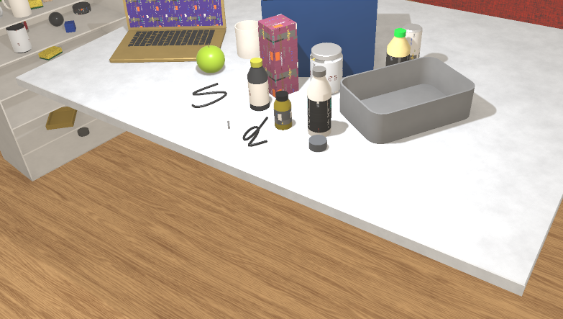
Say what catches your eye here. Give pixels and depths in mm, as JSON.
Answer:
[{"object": "bin", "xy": [404, 93], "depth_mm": 1431}, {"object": "mug", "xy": [247, 39], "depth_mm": 1599}, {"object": "laptop", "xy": [170, 22], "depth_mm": 1803}, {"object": "bottle", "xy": [282, 111], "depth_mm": 1291}]

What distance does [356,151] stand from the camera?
1.240 meters

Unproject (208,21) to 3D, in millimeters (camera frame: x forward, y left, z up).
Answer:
(1794, 240, 454)

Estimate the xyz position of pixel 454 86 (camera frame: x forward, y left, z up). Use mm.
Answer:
(1368, -436, 185)

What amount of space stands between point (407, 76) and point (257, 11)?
2.356 feet

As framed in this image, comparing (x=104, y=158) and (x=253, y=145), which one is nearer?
(x=253, y=145)

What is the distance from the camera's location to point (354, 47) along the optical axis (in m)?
1.462

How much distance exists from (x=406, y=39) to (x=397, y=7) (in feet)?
1.807

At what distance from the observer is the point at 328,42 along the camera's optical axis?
143.4cm

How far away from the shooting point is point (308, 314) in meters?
1.892

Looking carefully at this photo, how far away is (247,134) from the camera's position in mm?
1317

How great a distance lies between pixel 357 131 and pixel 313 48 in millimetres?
263

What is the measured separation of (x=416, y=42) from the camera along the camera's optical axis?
1447 millimetres

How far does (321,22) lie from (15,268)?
61.20 inches

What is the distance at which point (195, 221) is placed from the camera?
2.294 meters

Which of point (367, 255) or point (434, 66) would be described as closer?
point (434, 66)

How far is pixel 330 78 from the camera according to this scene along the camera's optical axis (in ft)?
4.628

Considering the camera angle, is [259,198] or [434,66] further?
[259,198]
